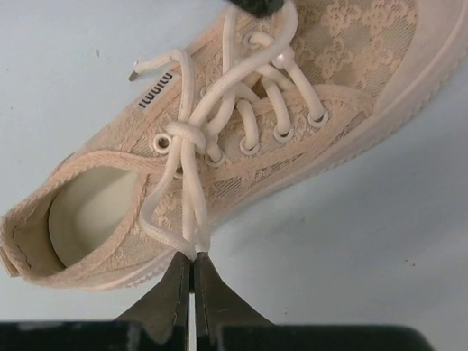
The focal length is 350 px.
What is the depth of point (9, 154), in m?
0.262
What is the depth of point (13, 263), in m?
0.154
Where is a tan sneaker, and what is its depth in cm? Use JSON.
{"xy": [261, 108], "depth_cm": 15.2}
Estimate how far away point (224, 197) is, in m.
0.159
